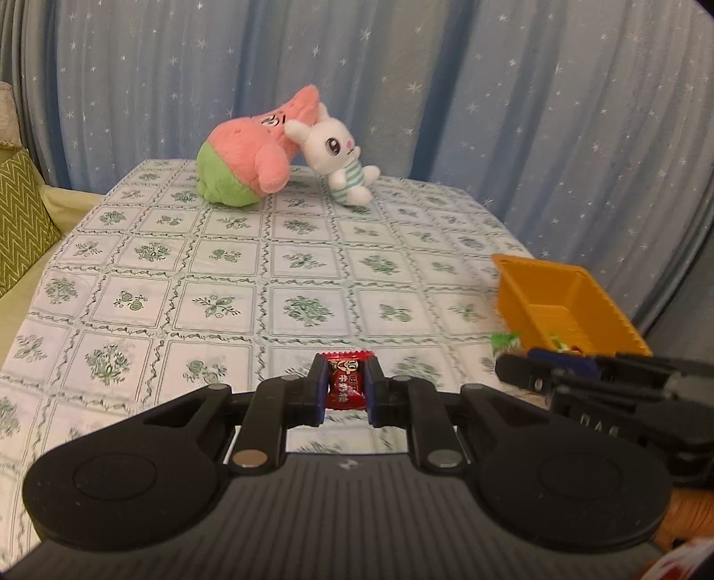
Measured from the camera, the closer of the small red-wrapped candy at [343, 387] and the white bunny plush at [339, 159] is the small red-wrapped candy.
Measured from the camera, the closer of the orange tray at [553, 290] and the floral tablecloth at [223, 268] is the floral tablecloth.
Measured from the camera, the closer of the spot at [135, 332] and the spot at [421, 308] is the spot at [135, 332].
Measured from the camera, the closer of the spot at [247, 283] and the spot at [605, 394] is the spot at [605, 394].
